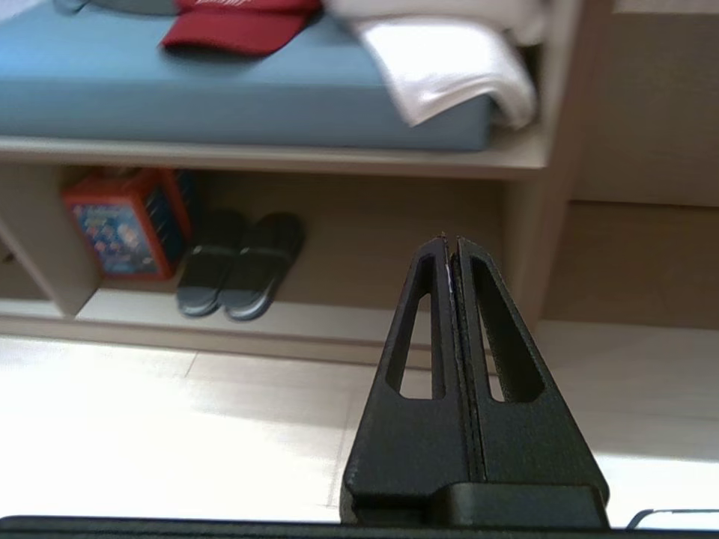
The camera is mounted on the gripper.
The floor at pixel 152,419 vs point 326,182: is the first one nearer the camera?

Yes.

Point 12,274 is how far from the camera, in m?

About 1.041 m from the camera.

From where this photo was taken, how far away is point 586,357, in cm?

Looks like 85.1 cm.

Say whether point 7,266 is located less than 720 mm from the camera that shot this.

No.

